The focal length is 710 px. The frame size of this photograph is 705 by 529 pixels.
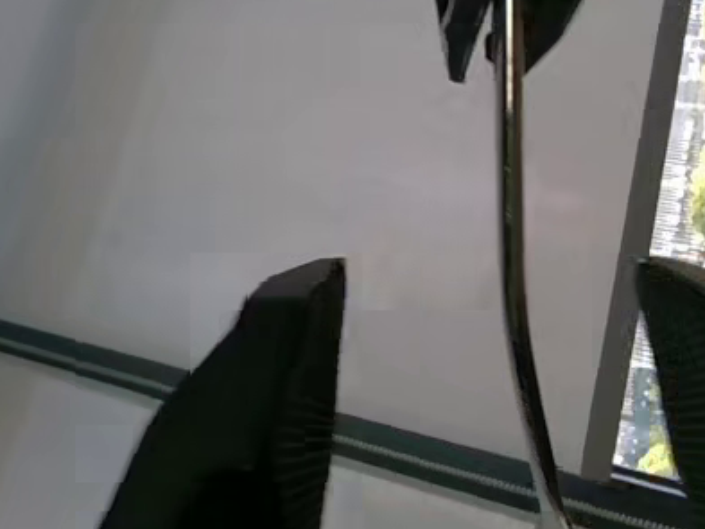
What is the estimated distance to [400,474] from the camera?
0.58 metres

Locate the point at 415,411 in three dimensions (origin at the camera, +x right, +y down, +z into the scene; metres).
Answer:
(0.053, 0.118, 0.581)

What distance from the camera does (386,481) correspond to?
58.8 centimetres

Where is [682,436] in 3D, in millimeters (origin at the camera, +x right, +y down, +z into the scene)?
(41, 22, 87)

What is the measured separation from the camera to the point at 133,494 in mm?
70

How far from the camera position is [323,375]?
3.44 inches

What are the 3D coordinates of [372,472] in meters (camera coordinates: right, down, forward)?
(0.019, 0.169, 0.592)

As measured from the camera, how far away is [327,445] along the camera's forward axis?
0.295 ft

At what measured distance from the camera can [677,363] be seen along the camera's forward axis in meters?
0.09

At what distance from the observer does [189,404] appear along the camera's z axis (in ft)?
0.24

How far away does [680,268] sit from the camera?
9.5 centimetres

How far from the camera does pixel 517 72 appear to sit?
0.367 feet
